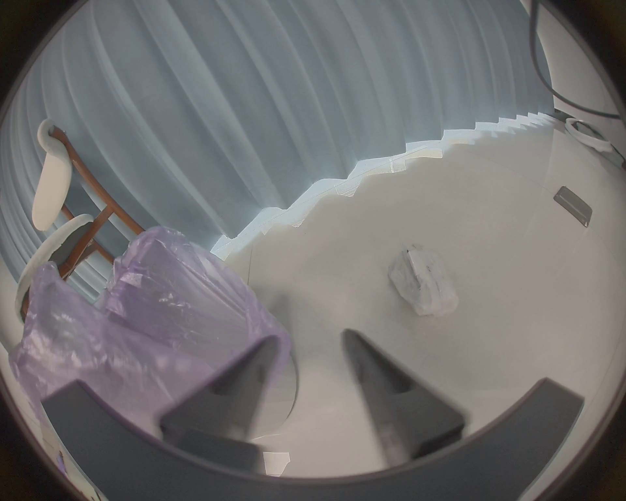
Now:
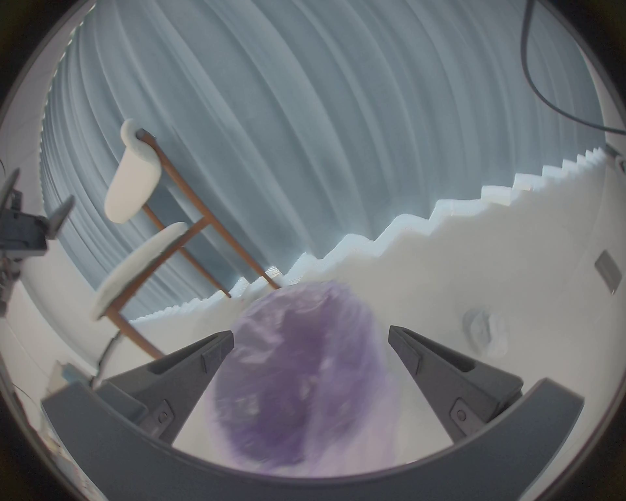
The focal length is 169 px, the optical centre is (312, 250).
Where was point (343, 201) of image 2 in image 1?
[250, 171]
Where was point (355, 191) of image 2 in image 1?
[255, 155]
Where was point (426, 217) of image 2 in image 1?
[344, 177]
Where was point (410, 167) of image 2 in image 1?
[316, 124]
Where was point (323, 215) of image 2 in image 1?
[228, 188]
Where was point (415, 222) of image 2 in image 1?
[335, 186]
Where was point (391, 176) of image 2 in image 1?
[298, 137]
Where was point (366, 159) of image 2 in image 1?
[264, 120]
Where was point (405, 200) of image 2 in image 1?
[319, 163]
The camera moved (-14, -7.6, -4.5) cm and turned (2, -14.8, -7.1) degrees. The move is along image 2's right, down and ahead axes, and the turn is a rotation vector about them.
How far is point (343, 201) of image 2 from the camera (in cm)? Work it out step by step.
In image 1: (250, 171)
Lens distortion: too large to triangulate
Depth ≈ 56.3 cm
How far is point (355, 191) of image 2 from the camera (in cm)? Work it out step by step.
In image 1: (255, 155)
Lens distortion: too large to triangulate
Depth ≈ 48.0 cm
